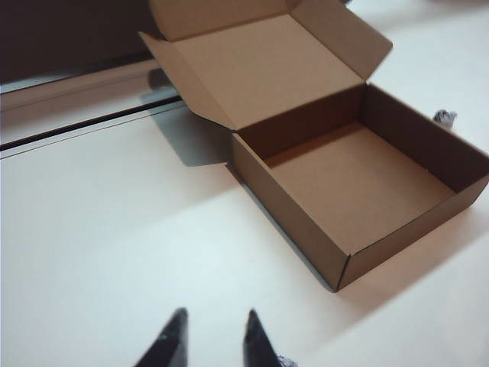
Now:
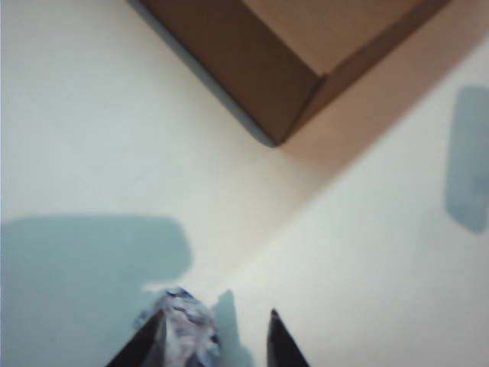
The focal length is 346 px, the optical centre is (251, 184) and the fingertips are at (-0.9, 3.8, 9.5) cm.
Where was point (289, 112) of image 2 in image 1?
[338, 272]
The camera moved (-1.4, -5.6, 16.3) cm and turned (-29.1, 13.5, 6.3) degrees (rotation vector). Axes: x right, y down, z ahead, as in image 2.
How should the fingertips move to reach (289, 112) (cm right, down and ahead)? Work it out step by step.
Match in image 1: (338, 272)
Lens distortion: small
Corrected for the turn = (338, 272) rotated by (29.1, -13.5, -6.3) degrees = (253, 86)
Disparity in x = 253 − 289 = -36 px
Pixels from centre = 253 − 251 = 2 px
Depth = (focal length × move right − pixels from centre × move ahead) ÷ disparity = (346 × (-1.4) − 2 × 16.3) ÷ (-36) = (-484.4 − 32.6) ÷ (-36) = -517 ÷ (-36) = 14.4 cm
Right of the camera = (x − centre x) × depth ÷ focal length = (289 − 251) × 14.4 ÷ 346 = 1.6 cm
Down from the camera = (y − centre y) × depth ÷ focal length = (112 − 184) × 14.4 ÷ 346 = -3.0 cm
From the fingertips = (right, down, depth) − fingertips = (1.6, -3.0, 14.4) − (-0.9, 3.8, 9.5) = (2.5, -6.8, 4.9) cm
Between the fingers? no
